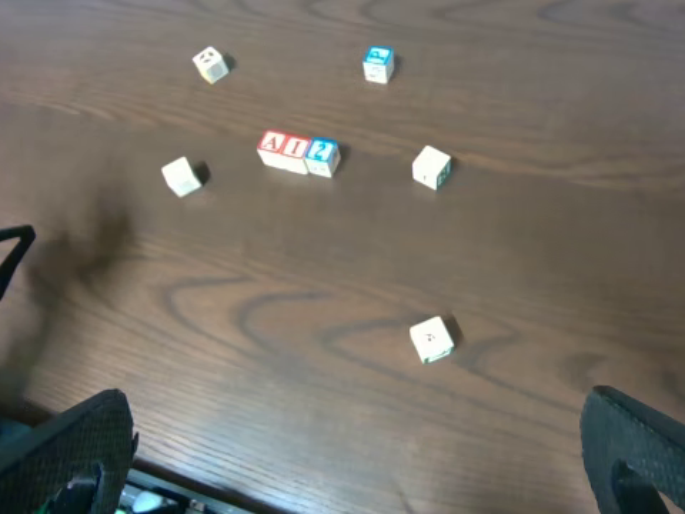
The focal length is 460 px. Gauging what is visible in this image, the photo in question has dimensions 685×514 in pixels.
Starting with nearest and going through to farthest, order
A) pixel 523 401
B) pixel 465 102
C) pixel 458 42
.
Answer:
pixel 523 401 < pixel 465 102 < pixel 458 42

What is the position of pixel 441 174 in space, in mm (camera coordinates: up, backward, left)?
(89, -498, -107)

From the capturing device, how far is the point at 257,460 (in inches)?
16.93

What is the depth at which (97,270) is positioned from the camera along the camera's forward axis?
1.792 ft

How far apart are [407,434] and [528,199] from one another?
0.892 ft

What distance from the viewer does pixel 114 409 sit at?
0.090 metres

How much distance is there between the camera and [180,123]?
24.38 inches

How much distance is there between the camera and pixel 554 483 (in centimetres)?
38.1

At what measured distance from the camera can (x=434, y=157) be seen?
49.3cm

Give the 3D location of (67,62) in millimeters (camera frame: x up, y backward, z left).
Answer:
(301, -713, 424)

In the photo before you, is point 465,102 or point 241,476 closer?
point 241,476

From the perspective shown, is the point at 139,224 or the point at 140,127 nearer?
the point at 139,224

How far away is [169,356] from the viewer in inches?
19.18

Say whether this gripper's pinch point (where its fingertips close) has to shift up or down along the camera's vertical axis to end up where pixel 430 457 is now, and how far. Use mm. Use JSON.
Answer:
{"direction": "down", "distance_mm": 142}

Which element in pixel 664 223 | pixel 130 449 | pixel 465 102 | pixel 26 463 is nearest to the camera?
pixel 26 463

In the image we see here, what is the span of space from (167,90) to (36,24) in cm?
32.7

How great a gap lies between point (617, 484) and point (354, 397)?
37.0cm

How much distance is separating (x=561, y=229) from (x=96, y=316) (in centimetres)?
51.2

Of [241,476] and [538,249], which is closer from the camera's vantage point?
[241,476]

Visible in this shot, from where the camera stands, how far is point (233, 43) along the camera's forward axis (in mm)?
667

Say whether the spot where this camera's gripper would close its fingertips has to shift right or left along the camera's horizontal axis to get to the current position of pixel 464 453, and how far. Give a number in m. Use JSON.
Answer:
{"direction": "right", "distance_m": 0.105}

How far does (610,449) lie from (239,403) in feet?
1.363

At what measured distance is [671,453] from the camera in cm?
6.9

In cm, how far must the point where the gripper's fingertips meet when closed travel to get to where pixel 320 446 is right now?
35.9

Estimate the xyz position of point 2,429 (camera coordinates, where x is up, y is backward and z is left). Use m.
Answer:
(-0.170, -0.459, 0.336)

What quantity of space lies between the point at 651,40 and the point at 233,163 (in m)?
0.528

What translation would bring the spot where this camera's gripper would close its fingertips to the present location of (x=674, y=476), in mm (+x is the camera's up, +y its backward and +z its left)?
(2, 28, -48)
